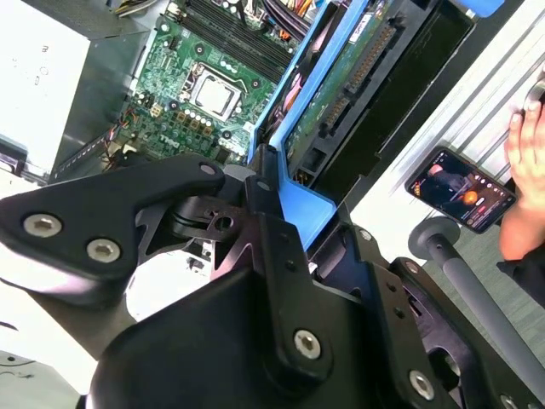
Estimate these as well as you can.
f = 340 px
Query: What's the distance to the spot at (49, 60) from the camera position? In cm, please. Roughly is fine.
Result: Looks like 26 centimeters.
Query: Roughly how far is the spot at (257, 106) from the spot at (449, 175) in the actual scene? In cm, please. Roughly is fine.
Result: The distance is about 28 centimeters.
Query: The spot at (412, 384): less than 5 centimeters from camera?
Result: No
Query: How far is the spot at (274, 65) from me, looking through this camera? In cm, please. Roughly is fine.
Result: The camera is 39 centimeters from the spot at (274, 65).
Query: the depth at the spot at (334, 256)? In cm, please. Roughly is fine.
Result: I'd say 12 centimeters.
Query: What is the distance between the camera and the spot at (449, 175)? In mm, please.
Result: Its depth is about 472 millimeters.
